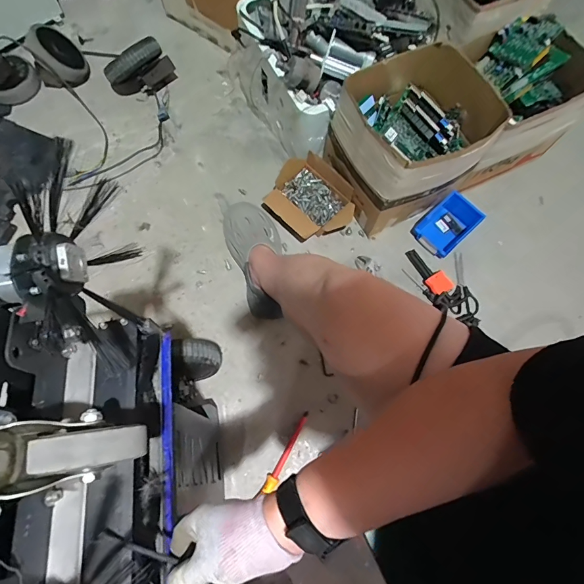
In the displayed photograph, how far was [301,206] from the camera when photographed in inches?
37.33

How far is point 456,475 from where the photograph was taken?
1.077 feet

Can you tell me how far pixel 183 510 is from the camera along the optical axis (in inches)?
19.89

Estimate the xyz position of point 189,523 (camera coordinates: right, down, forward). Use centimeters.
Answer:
(-10.3, 23.2, 37.9)

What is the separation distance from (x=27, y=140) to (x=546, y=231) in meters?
1.38

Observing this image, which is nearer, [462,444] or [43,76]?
[462,444]

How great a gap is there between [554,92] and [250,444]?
3.427 feet

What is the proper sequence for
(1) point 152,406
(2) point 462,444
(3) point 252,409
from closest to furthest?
(2) point 462,444, (1) point 152,406, (3) point 252,409

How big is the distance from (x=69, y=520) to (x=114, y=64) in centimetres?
101.8

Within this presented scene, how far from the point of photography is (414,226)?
95.4 cm

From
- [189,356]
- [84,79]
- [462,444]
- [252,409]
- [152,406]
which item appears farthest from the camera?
[84,79]

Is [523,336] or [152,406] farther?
[523,336]

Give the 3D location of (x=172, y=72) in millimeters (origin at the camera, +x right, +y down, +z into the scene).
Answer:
(-335, -616, 1058)

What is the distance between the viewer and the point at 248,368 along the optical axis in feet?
2.84

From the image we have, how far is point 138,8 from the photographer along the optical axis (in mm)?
1128

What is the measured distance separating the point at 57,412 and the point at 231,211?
1.986 ft

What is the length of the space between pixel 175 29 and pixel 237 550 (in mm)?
1294

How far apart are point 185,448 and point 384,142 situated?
2.163ft

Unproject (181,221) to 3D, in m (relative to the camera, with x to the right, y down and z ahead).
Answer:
(-0.284, -0.179, 0.965)

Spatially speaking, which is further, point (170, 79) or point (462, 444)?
point (170, 79)

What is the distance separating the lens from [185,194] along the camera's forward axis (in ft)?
3.23

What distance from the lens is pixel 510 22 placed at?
2.553ft

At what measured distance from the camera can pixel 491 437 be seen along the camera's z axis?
322 mm
